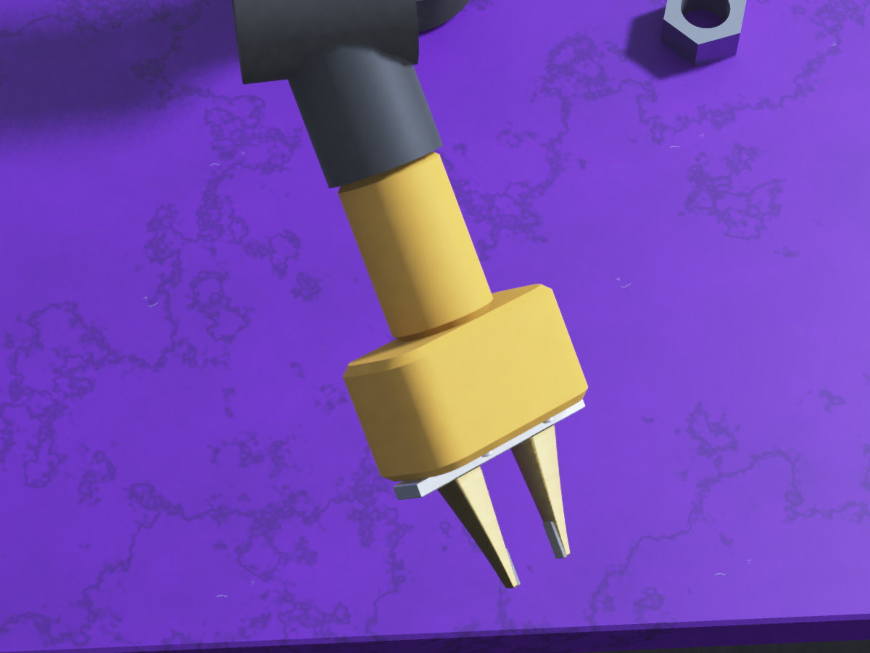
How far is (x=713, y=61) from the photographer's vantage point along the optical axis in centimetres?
136.3

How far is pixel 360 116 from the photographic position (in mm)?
1019

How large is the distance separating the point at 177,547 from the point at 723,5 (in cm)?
38.9

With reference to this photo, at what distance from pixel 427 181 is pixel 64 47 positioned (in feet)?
1.277

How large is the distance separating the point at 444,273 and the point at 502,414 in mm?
58

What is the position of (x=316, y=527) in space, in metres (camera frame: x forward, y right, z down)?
(1.246, -0.054, 0.092)

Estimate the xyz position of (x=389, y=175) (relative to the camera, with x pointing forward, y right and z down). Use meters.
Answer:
(1.025, -0.017, -0.057)

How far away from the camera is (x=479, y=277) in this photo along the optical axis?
1.043 meters

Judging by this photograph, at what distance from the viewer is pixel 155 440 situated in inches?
49.80

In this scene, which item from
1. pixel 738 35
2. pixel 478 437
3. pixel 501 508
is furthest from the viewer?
pixel 738 35

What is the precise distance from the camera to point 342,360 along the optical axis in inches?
50.58

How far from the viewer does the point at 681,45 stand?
1.355 meters

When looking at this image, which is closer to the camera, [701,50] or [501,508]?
[501,508]

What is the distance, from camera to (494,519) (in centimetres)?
105.0

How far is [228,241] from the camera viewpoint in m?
1.313

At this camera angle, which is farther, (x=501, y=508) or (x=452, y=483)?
(x=501, y=508)

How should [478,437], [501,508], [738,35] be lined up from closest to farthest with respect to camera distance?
[478,437] → [501,508] → [738,35]

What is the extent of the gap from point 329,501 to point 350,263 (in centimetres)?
12.4

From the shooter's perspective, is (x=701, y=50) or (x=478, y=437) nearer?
(x=478, y=437)

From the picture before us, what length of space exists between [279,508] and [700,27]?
0.322m

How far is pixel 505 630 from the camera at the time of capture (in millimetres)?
1224

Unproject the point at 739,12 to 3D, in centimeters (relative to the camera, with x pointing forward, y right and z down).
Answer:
(135.2, 15.1, -15.5)

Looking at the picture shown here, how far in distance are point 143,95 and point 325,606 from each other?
0.286 meters
